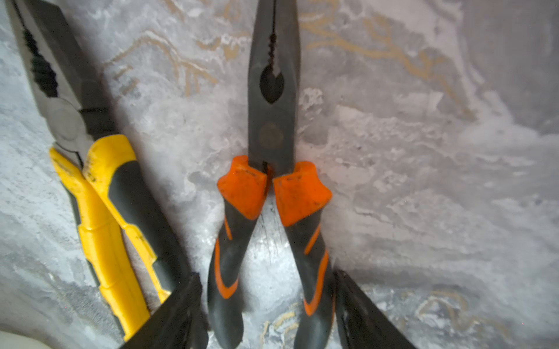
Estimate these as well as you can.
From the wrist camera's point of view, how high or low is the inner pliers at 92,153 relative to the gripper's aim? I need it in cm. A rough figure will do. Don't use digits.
up: six centimetres
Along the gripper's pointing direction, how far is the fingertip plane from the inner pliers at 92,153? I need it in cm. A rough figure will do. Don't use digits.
one centimetre
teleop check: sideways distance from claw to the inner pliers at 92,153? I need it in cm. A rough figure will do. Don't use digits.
left: seven centimetres
